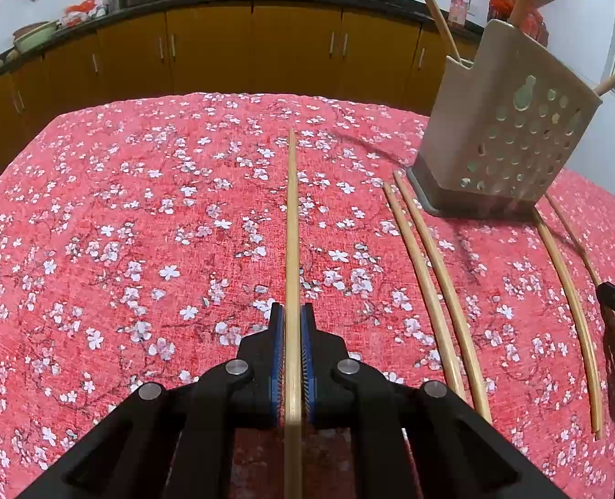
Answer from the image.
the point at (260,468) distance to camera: 88 mm
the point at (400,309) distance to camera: 142 mm
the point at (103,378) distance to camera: 96 mm
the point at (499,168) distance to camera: 161 mm
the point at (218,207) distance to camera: 171 mm
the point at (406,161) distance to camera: 232 mm
